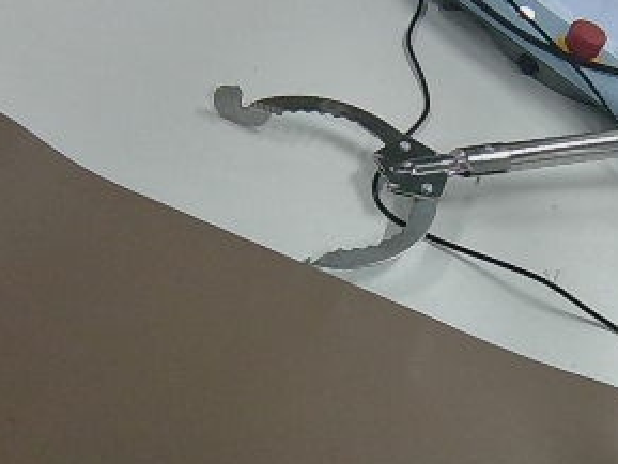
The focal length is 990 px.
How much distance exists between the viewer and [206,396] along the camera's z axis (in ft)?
1.165

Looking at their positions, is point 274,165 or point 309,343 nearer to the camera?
point 309,343

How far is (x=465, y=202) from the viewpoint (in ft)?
2.060

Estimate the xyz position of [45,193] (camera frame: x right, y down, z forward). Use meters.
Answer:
(-0.099, -0.014, 0.399)

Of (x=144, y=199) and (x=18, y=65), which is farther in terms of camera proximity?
(x=18, y=65)

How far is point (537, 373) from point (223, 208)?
0.227m

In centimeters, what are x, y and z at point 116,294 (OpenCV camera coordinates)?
(-7.0, 2.3, 37.6)

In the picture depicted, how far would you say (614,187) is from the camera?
68.7 cm

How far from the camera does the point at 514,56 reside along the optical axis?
29.46 inches

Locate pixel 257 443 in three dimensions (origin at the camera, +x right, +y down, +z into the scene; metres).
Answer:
(-0.018, 0.074, 0.347)

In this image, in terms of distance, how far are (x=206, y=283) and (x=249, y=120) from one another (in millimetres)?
241

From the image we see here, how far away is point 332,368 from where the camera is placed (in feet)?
1.237

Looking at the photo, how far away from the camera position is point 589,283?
0.611 metres

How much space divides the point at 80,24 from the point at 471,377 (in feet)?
1.199

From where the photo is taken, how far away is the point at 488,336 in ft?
1.826

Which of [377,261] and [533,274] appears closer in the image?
[377,261]

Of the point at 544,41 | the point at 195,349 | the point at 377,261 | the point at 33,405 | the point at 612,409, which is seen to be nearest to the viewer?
the point at 33,405

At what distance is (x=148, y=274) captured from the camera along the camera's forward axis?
0.386 meters

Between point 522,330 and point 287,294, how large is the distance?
0.716 ft

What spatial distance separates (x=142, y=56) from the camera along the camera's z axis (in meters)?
0.635

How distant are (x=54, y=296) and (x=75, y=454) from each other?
65mm

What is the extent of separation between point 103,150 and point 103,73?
0.065 metres

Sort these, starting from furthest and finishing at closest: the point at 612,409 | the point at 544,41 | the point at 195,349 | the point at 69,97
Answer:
the point at 544,41, the point at 69,97, the point at 612,409, the point at 195,349
